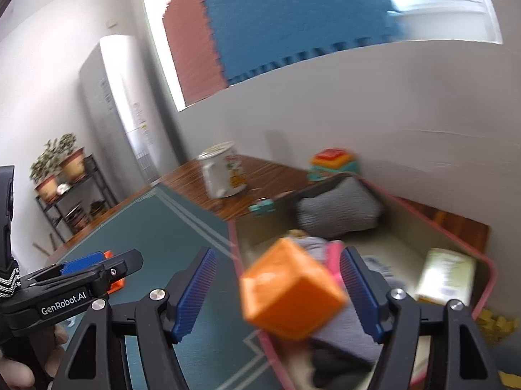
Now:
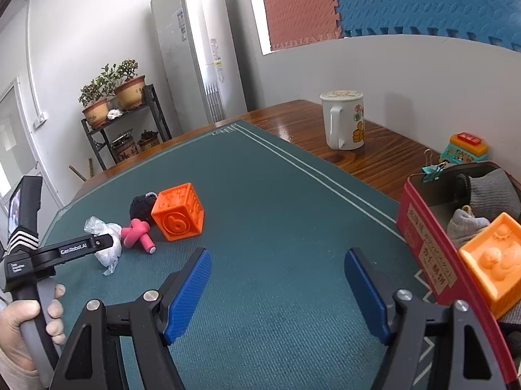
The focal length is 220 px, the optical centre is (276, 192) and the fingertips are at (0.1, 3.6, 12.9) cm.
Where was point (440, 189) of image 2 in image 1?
[280, 219]
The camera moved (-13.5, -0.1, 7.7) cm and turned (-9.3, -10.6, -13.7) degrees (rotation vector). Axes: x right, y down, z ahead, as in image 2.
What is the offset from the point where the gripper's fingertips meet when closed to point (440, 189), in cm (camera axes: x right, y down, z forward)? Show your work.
Same point in image 1: (280, 219)
Lens distortion: too large to triangulate
Estimated depth: about 20.5 cm
Right of the camera: about 19.2 cm
Down from the camera: about -0.3 cm
Offset = (right, down, depth) - fingertips = (19.2, -0.3, 20.5) - (0.1, 3.6, 12.9) = (19.1, -3.9, 7.6) cm
Between the fingers? no
